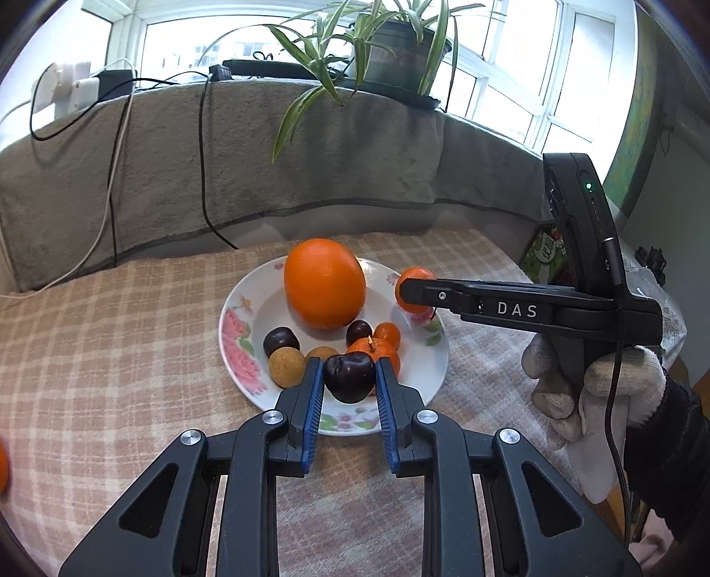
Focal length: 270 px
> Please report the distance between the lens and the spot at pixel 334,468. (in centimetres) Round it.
approx. 15cm
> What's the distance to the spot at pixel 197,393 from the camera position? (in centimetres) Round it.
approx. 17cm
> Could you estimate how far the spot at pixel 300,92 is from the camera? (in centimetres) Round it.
approx. 23cm
